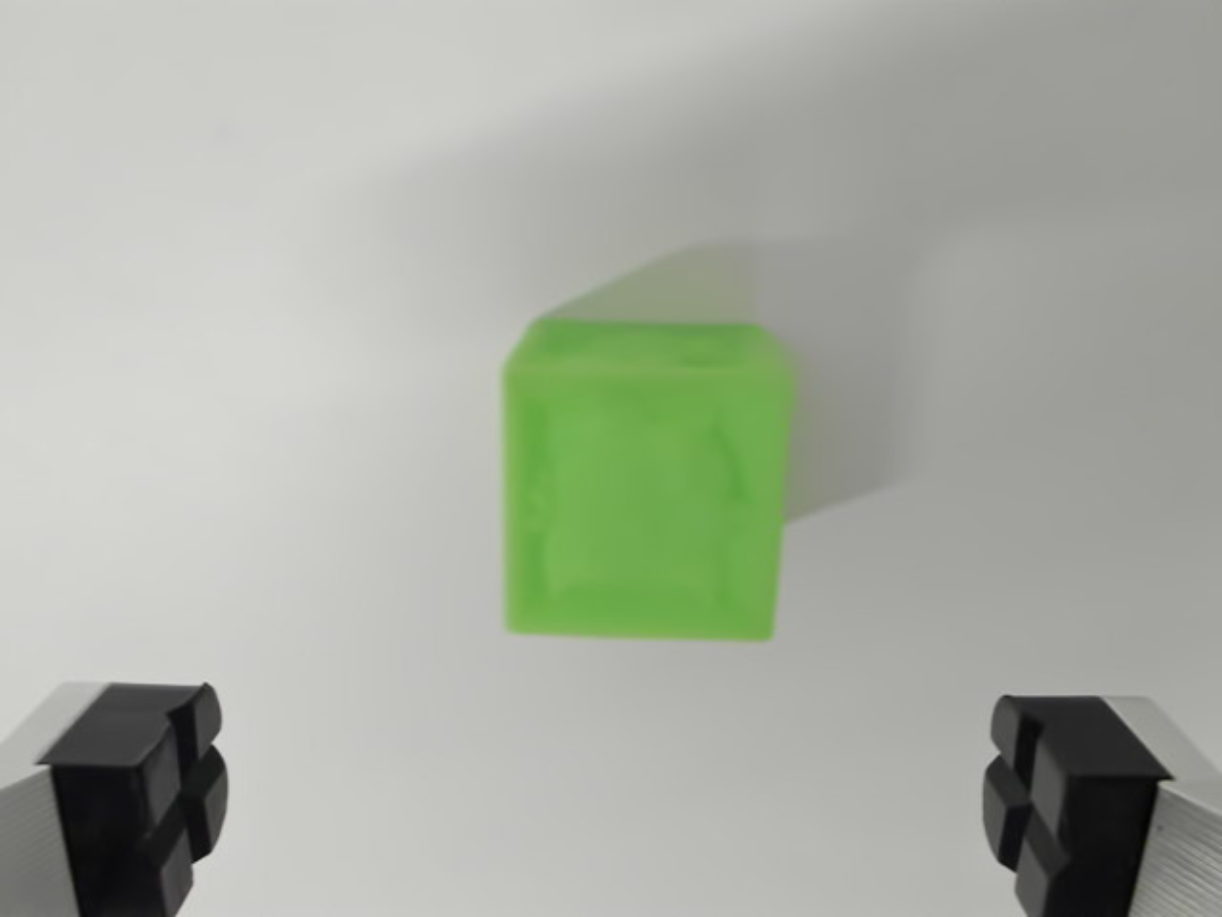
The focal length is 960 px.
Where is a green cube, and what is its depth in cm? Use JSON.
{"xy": [646, 430], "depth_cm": 17.7}
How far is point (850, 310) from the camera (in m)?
0.222
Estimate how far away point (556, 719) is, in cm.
25.1
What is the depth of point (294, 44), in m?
0.206
